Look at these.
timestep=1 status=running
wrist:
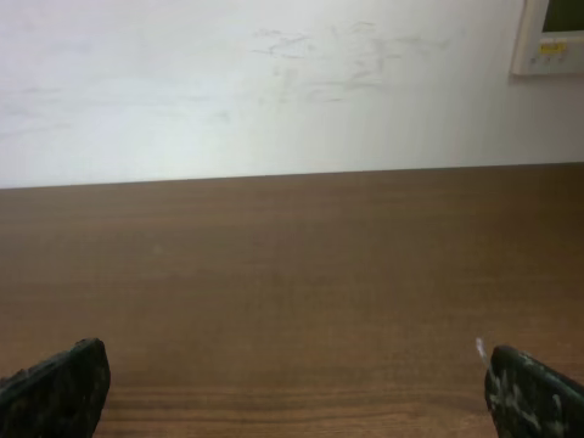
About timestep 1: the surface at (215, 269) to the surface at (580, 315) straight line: 0.34 m
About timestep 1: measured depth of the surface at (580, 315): 0.33 m
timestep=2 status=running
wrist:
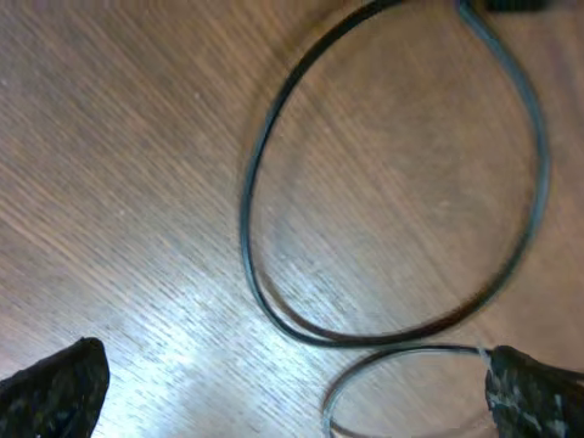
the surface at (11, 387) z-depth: 0.07 m
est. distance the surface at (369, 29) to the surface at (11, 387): 0.12 m
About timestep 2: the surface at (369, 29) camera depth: 0.12 m
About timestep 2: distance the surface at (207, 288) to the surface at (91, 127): 0.07 m
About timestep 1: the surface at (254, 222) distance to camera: 0.50 m
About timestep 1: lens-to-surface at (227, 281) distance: 0.40 m
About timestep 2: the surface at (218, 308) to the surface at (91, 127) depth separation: 0.03 m
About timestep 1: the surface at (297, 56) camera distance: 0.55 m
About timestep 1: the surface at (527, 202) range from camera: 0.51 m
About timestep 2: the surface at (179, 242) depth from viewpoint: 0.14 m
